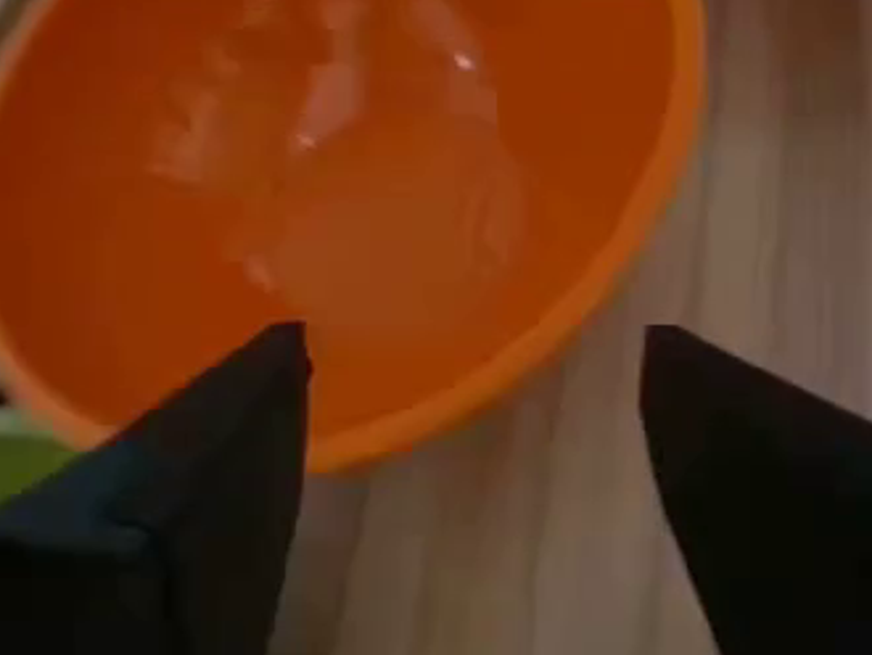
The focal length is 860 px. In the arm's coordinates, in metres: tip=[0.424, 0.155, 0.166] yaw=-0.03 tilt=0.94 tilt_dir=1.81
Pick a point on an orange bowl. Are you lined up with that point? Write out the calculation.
Orange bowl: at (334, 130)
Going straight down, the gripper lands at: (655, 561)
Offset right in the picture ≈ -0.089 m
Offset up in the picture ≈ 0.145 m
Picture right, in the arm's axes = (cos(yaw), sin(yaw)) = (cos(-0.03), sin(-0.03)) = (1.000, -0.030)
Picture up, in the arm's axes = (-sin(yaw), cos(yaw)) = (0.030, 1.000)
Move = offset right × picture right + offset up × picture up = -0.089 × (1.000, -0.030) + 0.145 × (0.030, 1.000) = (-0.085, 0.148) m
New position = tip + move = (0.424, 0.155) + (-0.085, 0.148) = (0.339, 0.303) m
Distance to move = √((-0.085)² + 0.148²) = 0.171 m
Lined up (within 0.02 m)? 0.171 ≥ 0.02, so no
